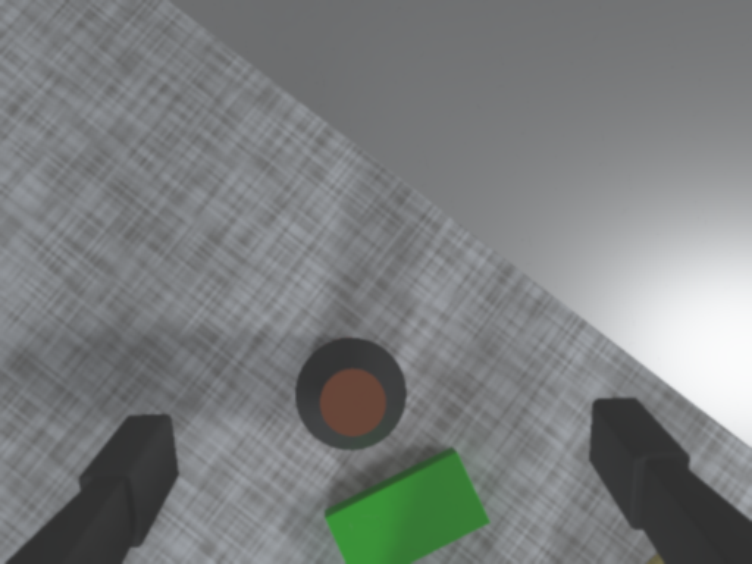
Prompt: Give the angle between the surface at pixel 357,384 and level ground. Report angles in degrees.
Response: 0

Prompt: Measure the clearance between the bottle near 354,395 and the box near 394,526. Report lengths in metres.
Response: 0.043

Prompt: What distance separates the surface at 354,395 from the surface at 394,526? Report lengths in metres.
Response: 0.167

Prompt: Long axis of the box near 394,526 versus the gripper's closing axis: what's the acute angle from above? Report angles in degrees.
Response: 23

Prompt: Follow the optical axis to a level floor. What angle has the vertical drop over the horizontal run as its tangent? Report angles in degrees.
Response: 84

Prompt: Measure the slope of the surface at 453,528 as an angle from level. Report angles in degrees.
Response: 0

